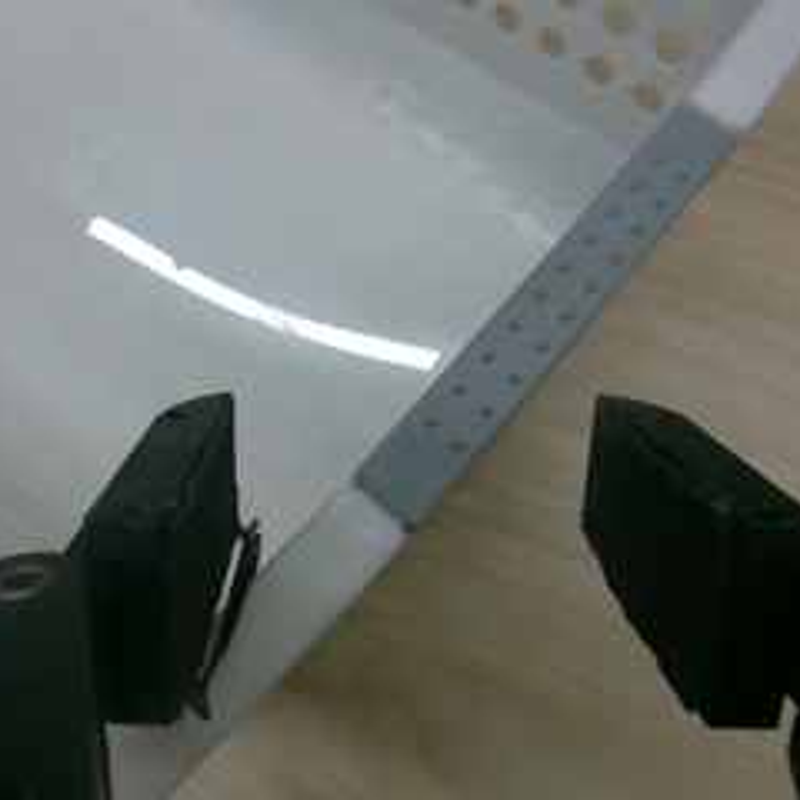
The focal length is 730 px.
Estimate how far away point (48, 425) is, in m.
0.192
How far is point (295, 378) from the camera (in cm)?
19.1
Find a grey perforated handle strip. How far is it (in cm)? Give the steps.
Location: (425, 455)
Edge pixels: (384, 503), (704, 119)
Size in the image = √((704 - 384)² + (503 - 119)²) = 500 px
Actual size ≈ 7.6 cm
Distance from the camera = focal length · actual size / size in the image = 730 · 7.6 / 500 = 11.1 cm
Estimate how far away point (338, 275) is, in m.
0.202
